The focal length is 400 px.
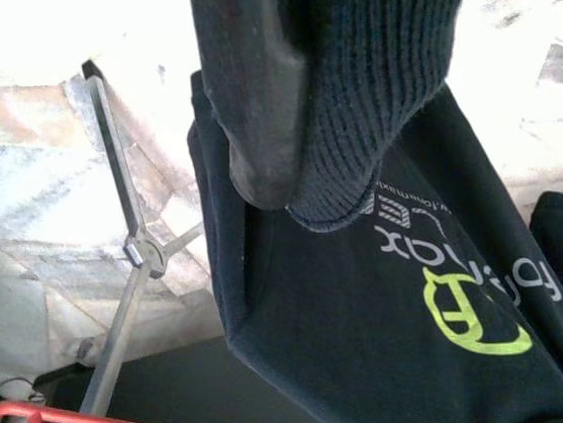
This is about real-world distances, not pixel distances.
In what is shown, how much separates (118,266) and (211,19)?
3.548 feet

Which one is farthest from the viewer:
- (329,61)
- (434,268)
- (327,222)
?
(434,268)

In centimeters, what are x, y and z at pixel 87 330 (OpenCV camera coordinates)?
(-59.1, 36.2, 122.0)

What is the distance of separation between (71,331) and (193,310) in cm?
38.8

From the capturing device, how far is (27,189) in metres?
0.880

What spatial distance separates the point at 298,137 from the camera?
0.071 metres

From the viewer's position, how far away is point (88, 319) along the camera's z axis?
1.183m

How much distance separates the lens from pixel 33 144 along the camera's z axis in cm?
81.3

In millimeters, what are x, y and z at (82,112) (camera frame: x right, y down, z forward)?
(-378, -187, 779)

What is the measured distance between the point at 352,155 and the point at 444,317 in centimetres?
20.2

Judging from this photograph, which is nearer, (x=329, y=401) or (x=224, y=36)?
(x=224, y=36)

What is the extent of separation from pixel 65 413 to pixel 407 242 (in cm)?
29.4

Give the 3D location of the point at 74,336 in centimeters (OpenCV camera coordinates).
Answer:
(-63.8, 38.5, 123.4)

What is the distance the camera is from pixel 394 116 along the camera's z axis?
0.211 ft

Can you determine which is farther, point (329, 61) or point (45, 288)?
point (45, 288)

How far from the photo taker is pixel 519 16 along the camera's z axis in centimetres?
72.1

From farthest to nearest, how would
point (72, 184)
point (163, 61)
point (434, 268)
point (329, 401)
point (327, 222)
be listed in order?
1. point (72, 184)
2. point (163, 61)
3. point (434, 268)
4. point (329, 401)
5. point (327, 222)

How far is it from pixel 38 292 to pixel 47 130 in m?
0.523

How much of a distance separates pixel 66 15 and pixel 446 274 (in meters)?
0.707

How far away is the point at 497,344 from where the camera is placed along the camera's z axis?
23.0 centimetres

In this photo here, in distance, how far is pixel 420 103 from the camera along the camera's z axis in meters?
0.064

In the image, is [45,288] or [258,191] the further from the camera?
[45,288]

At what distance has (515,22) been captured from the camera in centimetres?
72.7
